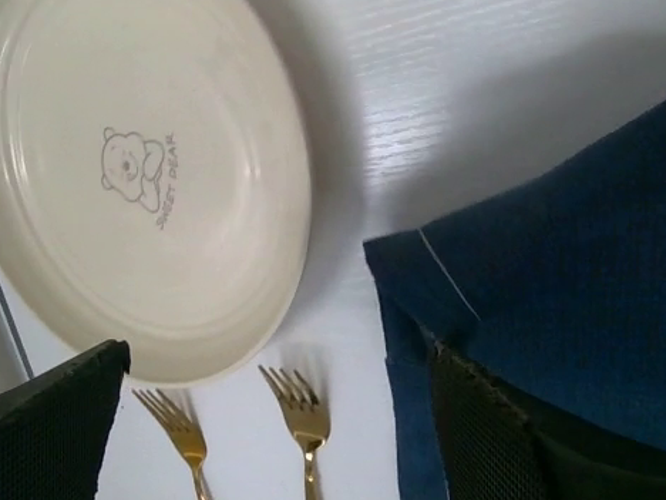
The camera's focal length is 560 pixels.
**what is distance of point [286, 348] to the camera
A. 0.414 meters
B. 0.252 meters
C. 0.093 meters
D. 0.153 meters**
B

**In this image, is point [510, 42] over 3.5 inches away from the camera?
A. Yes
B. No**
A

